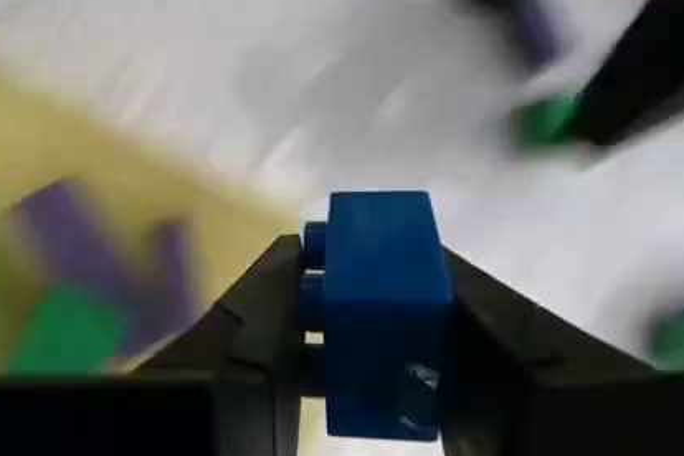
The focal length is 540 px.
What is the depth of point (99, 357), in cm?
20.2
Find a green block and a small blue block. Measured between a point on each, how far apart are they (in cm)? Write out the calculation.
Green block: pixel (76, 332), depth ≈ 20.0 cm
Small blue block: pixel (389, 285), depth ≈ 8.1 cm
Gap in the image plane ≈ 10.5 cm
Depth gap = 20.0 - 8.1 = 11.9 cm
Straight-line distance = sqrt(gap in the image plane^2 + depth gap^2) = sqrt(10.5^2 + 11.9^2) = 15.9 cm
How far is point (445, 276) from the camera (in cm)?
8.2
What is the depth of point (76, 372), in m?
0.199
